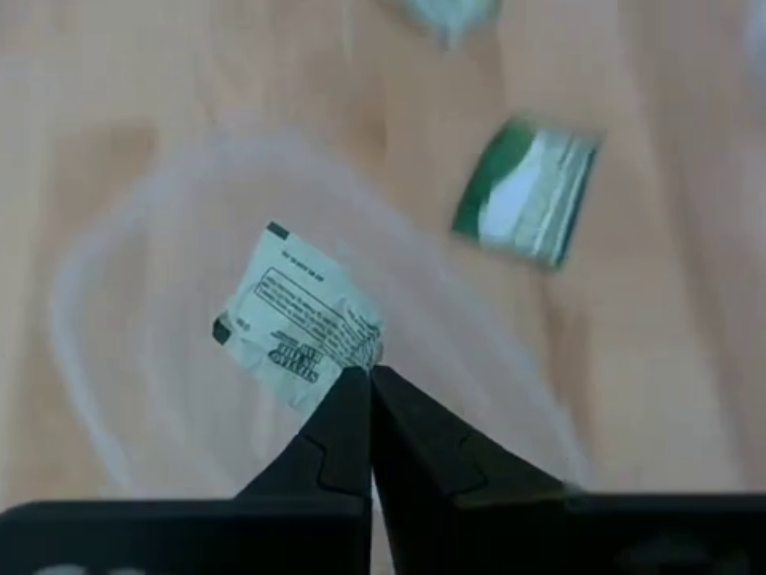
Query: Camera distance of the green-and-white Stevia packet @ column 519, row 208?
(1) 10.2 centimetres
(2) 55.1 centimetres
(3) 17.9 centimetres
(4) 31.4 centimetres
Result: 3
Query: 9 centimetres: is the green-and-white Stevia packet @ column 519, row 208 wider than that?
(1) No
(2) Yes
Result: 1
